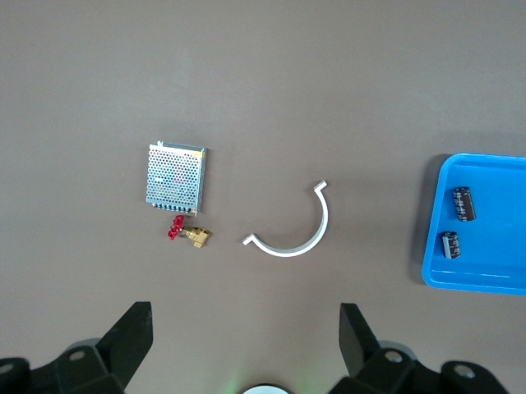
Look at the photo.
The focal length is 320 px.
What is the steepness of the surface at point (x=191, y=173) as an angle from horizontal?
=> About 2 deg.
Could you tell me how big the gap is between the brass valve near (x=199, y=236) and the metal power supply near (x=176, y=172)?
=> About 34 mm.
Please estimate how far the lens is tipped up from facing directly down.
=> About 11 deg.
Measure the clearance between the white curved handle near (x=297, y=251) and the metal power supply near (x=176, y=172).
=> About 104 mm.
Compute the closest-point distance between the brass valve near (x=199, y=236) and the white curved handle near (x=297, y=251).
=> About 64 mm.
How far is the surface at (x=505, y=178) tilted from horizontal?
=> About 0 deg.
